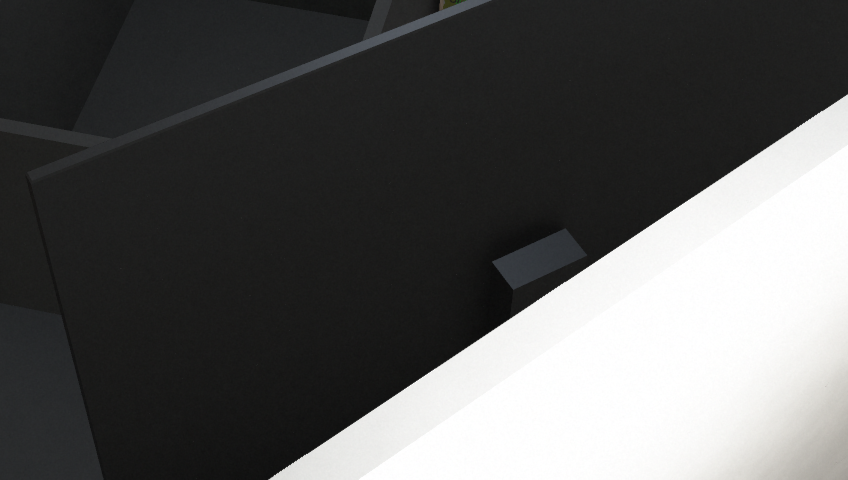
Operator: How far off is pixel column 648, row 159 from whoever took this picture?
Robot: The depth at pixel column 648, row 159 is 103 centimeters.
Operator: How far off is pixel column 110, row 65 from whoever took this picture?
Robot: The depth at pixel column 110, row 65 is 150 centimeters.
Operator: How far off is pixel column 57, row 233 from whoever took this picture?
Robot: The depth at pixel column 57, row 233 is 79 centimeters.
Operator: How far off is pixel column 429, row 348 from whoever took this picture?
Robot: The depth at pixel column 429, row 348 is 106 centimeters.
Operator: How far off is pixel column 731, row 131 from whoever took this picture?
Robot: The depth at pixel column 731, row 131 is 106 centimeters.
Operator: How far off is pixel column 369, row 307 from whoever took this picture?
Robot: The depth at pixel column 369, row 307 is 99 centimeters.
